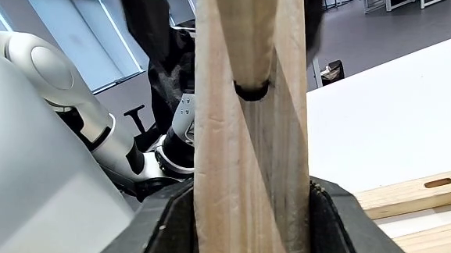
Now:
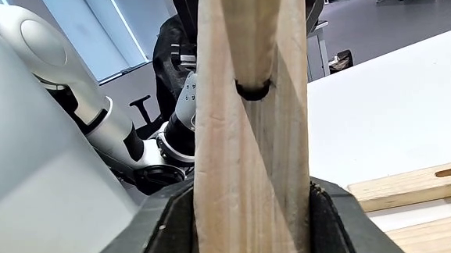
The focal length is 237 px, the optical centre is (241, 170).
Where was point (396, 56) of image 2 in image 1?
[385, 69]
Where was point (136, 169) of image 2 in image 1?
[137, 182]
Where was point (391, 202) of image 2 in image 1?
[384, 212]
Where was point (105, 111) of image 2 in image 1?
[108, 128]
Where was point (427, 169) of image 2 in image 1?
[416, 180]
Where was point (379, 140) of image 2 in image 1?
[371, 152]
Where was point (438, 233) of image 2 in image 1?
[428, 241]
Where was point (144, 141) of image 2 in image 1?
[144, 155]
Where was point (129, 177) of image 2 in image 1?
[130, 189]
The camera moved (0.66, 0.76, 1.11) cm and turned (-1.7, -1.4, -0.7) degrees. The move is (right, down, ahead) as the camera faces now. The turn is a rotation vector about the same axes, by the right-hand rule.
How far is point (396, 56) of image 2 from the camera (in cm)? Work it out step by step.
In image 1: (385, 69)
Lens distortion: small
Without the rotation = (385, 69) rotated by (1.7, 1.4, 0.7) degrees = (396, 61)
Disparity in y = 61 − 56 = 5 px, too small to triangulate
Depth by eye ≈ 61.7 cm
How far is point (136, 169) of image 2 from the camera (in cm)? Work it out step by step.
In image 1: (137, 182)
Lens distortion: small
Without the rotation = (137, 182) rotated by (1.7, 1.4, 0.7) degrees = (144, 174)
Disparity in x = 144 − 136 = 8 px, too small to triangulate
Depth by eye ≈ 37.5 cm
